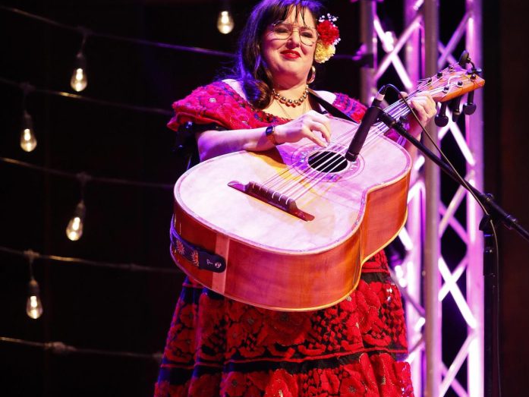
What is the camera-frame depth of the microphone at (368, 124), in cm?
568.0
